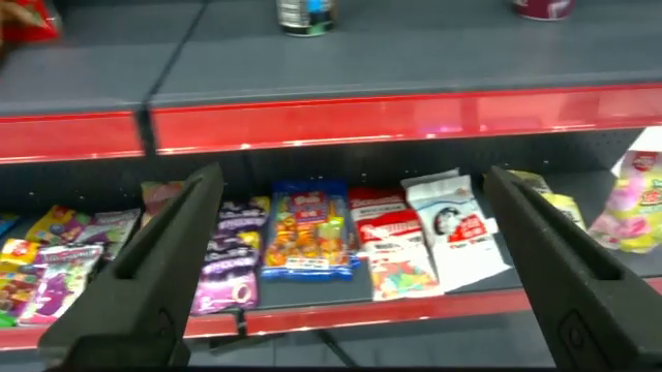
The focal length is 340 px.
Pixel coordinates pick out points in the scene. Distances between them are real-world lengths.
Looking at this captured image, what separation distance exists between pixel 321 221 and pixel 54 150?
1.445ft

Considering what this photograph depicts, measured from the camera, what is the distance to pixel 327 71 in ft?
1.042

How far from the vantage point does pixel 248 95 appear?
0.283 m

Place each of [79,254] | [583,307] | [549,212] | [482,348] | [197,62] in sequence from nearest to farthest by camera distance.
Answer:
[583,307]
[549,212]
[197,62]
[79,254]
[482,348]

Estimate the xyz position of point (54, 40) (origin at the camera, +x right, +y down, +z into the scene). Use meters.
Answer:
(-0.333, -0.184, 0.410)

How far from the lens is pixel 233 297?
574 mm

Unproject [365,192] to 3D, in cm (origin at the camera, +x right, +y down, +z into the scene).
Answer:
(8.1, 0.2, 75.4)

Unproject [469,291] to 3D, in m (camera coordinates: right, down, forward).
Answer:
(0.248, 0.178, 0.599)

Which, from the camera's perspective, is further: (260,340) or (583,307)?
(260,340)

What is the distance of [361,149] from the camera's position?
71.1 centimetres

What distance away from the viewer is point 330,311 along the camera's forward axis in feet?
1.906

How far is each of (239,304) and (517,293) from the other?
490 mm

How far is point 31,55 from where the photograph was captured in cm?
37.9

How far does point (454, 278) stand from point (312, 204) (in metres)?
0.300

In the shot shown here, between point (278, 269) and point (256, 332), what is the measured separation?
112mm

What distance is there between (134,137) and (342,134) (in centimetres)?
17.9

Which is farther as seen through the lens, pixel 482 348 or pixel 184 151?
pixel 482 348

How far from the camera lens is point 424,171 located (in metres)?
0.767

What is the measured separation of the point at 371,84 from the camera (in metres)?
0.295

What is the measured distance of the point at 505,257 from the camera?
63.5 cm

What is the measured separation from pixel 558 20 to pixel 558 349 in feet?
1.496

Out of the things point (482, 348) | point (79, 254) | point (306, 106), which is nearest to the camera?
point (306, 106)

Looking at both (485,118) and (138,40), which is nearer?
(485,118)
